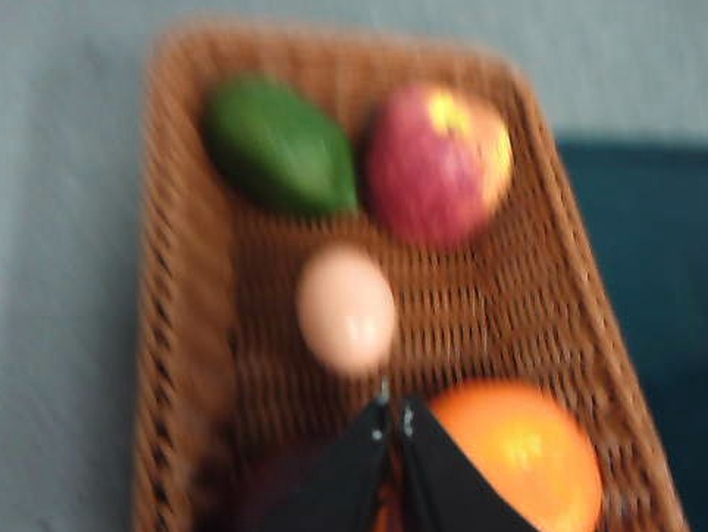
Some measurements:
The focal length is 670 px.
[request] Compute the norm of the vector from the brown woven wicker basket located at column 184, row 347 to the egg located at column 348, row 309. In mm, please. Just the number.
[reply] 66
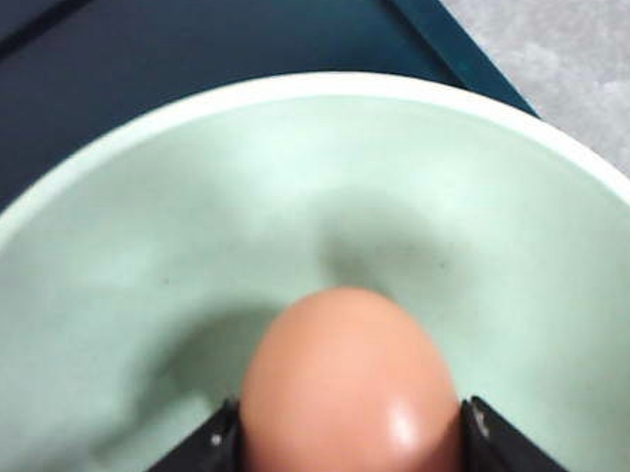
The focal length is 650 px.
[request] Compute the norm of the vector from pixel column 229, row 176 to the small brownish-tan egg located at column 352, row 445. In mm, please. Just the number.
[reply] 51
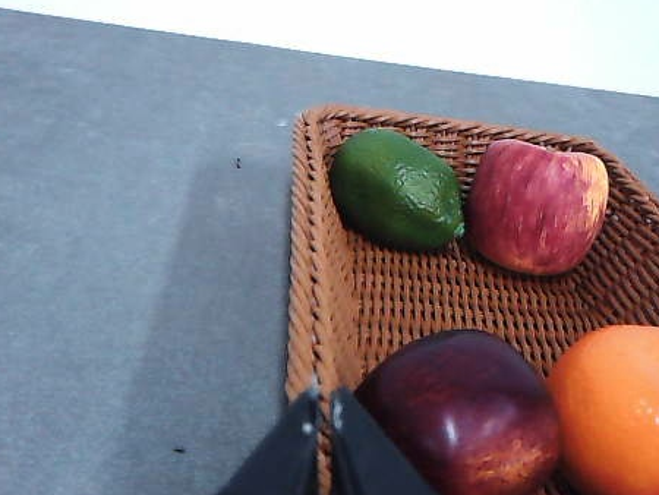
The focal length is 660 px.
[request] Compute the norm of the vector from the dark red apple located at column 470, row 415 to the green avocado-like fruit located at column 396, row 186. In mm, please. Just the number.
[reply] 172
